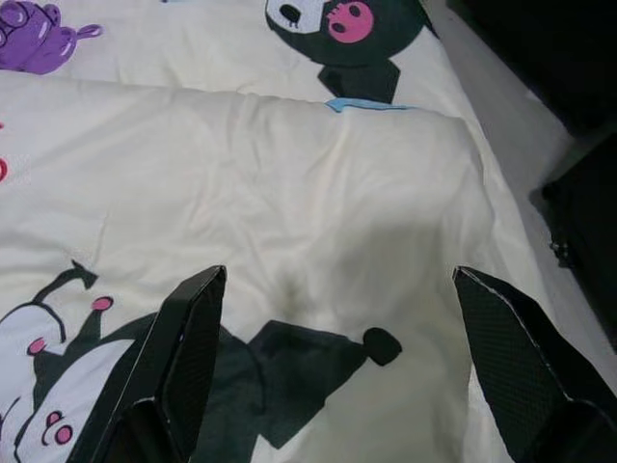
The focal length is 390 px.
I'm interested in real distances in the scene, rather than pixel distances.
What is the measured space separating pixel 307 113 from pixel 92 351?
0.19 m

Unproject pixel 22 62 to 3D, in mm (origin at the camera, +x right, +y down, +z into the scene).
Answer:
(-281, -162, 384)

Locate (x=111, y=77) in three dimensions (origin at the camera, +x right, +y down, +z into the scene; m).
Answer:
(-0.187, -0.141, 0.369)

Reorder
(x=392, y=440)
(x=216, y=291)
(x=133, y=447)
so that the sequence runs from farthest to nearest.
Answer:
(x=392, y=440)
(x=216, y=291)
(x=133, y=447)

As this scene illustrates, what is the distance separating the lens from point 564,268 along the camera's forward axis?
0.83 metres

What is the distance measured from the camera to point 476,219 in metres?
0.22

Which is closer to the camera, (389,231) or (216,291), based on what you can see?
(216,291)

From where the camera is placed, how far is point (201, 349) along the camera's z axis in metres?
0.09

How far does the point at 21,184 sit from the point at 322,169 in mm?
194

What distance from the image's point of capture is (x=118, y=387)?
6.9 centimetres

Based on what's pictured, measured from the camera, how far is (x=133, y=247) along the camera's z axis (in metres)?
0.24

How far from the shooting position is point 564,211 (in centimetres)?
82.2

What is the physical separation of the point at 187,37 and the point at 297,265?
284 millimetres

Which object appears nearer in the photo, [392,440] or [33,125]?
[392,440]

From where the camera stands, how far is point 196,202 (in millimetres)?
243

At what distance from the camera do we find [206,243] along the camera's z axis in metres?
0.24

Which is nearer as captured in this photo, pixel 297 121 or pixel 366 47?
pixel 297 121

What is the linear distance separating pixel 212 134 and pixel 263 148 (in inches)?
1.40

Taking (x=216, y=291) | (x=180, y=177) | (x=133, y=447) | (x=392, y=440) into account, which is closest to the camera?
(x=133, y=447)

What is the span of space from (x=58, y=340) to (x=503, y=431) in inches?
9.02

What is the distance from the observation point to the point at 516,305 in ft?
0.28

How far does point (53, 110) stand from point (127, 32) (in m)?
0.18

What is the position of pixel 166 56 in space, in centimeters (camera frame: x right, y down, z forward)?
(-13.7, -16.4, 37.5)
